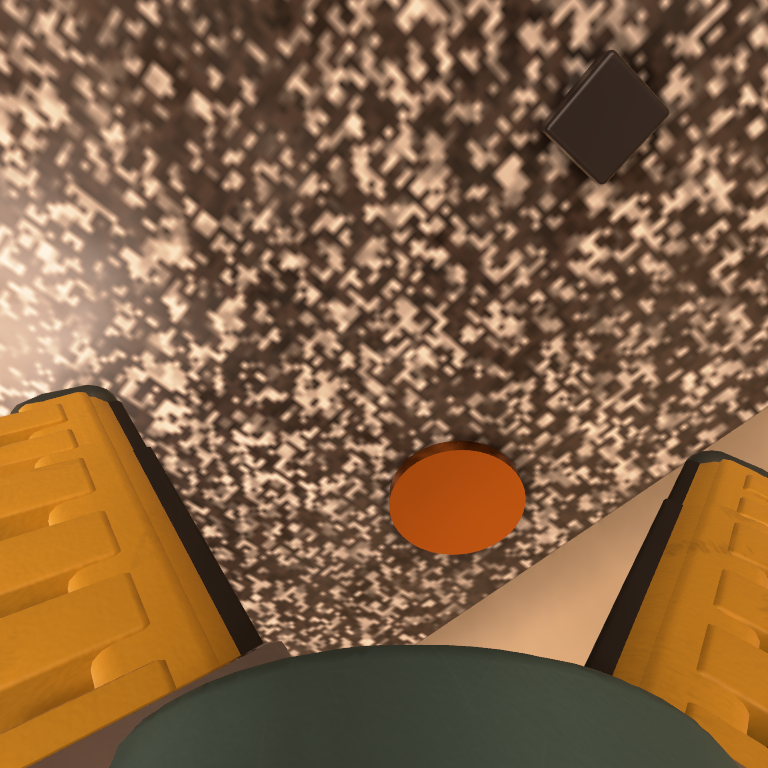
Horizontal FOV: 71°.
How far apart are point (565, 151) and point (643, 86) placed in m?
0.031

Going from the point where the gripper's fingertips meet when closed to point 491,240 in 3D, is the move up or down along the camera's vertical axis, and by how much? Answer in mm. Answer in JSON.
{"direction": "up", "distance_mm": 79}

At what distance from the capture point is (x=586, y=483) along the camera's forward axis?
11.13 inches

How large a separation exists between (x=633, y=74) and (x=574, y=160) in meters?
0.031

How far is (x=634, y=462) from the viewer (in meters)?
0.276

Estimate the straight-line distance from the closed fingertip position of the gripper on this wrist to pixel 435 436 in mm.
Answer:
154

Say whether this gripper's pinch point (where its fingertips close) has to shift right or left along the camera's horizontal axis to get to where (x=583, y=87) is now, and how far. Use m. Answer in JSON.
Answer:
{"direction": "right", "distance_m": 0.065}

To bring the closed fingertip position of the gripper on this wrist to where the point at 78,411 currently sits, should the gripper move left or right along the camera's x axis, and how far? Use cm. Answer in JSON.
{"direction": "left", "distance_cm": 5.7}

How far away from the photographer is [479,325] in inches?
9.44

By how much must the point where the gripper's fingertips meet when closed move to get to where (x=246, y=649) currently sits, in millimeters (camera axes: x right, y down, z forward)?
(-20, 10, -54)

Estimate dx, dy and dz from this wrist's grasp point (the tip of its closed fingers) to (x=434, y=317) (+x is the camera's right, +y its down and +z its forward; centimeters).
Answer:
(1.8, -4.9, 12.1)

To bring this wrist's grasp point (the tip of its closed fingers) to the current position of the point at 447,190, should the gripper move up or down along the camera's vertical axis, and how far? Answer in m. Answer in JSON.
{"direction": "up", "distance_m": 0.096}

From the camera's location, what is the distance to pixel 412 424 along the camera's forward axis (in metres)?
0.265

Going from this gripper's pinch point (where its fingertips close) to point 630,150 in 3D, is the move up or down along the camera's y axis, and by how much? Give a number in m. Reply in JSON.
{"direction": "up", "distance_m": 0.105}

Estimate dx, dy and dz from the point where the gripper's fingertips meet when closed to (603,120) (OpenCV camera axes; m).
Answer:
(0.074, -0.113, 0.075)

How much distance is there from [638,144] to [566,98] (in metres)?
0.031

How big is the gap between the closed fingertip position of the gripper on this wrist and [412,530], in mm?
181

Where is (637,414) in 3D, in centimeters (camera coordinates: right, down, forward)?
(12.3, 1.5, 26.2)

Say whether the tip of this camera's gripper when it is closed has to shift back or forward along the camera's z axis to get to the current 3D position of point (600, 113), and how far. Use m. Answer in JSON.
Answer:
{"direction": "forward", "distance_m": 0.074}

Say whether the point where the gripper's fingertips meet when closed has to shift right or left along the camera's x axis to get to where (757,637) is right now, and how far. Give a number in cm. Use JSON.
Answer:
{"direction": "right", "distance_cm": 4.5}
